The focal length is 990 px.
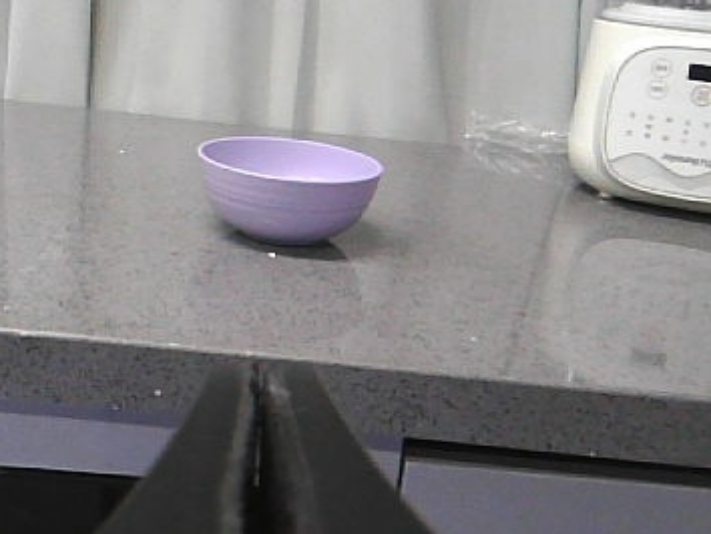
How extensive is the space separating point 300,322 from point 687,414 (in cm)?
21.1

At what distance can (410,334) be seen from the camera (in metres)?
0.581

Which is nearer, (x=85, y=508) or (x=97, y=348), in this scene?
(x=97, y=348)

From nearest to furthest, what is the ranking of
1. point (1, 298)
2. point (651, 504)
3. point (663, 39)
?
point (1, 298) → point (651, 504) → point (663, 39)

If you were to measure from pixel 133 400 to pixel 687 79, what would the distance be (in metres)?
0.591

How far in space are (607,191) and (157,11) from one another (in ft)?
1.732

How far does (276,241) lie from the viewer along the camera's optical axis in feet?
2.277

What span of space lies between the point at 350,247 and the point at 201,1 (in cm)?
50.0

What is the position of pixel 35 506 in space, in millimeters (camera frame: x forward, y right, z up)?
(559, -180, -135)

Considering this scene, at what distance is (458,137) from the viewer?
117.0 cm

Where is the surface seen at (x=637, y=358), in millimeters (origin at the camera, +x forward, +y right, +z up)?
(596, 160, -51)

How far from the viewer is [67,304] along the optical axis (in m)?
0.553

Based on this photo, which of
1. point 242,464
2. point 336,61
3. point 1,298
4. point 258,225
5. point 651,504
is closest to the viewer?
point 242,464

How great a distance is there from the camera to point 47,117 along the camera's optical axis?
3.374ft

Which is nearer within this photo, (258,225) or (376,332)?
(376,332)

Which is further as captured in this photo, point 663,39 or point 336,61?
point 336,61

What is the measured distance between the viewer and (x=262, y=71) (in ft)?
3.692

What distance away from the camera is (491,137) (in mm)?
1169

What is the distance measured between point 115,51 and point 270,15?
0.598 ft

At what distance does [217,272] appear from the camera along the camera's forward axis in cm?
63.4

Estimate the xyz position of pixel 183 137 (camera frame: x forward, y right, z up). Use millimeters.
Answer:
(1013, -177, 134)

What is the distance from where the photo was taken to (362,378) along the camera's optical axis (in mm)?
533
